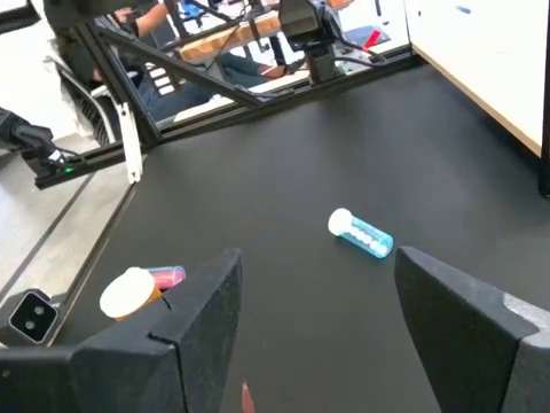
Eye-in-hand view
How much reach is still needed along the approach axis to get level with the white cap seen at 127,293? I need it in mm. 171
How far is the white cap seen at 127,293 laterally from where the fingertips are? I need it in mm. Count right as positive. -152
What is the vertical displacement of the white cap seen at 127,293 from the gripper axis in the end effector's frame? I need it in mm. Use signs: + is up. -126
